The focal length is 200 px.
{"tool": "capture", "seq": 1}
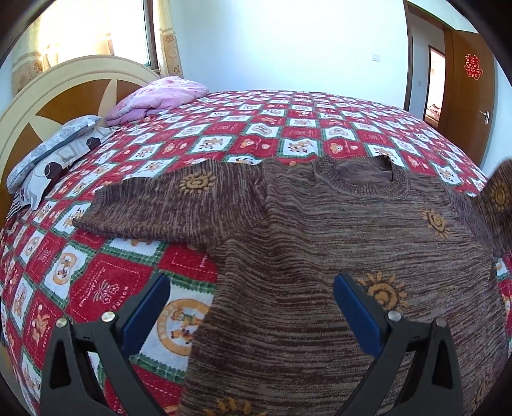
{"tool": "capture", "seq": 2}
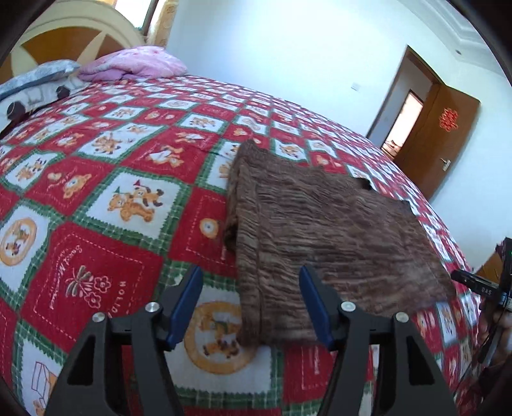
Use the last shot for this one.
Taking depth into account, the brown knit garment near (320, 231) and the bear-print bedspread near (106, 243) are 7.6 inches apart.
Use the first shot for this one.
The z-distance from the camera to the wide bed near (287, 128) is 18.1 inches.
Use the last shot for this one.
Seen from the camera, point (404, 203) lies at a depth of 13.1 inches.
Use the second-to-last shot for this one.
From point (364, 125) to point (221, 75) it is 74.3 inches.
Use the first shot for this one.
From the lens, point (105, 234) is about 7.9 inches away.
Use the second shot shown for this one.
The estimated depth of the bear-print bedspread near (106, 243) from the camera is 4.5 inches.
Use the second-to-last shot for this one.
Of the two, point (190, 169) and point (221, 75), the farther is point (221, 75).
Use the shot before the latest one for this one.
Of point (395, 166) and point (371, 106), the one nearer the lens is point (395, 166).
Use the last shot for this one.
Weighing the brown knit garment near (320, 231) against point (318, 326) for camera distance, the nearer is point (318, 326).
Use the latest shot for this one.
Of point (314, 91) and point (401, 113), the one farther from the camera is point (401, 113).
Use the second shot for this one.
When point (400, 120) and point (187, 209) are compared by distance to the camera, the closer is point (187, 209).
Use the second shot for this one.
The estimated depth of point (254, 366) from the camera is 3.7 inches.
